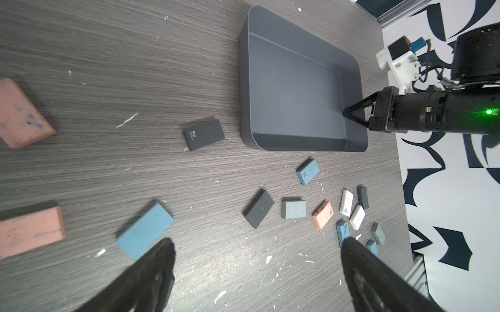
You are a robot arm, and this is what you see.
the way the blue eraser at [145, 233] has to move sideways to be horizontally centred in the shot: right.
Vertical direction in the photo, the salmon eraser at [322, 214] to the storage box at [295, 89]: up.
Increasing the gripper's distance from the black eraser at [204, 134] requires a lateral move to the right.
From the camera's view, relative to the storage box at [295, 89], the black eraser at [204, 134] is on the left.
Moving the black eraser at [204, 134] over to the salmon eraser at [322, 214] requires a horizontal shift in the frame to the right.
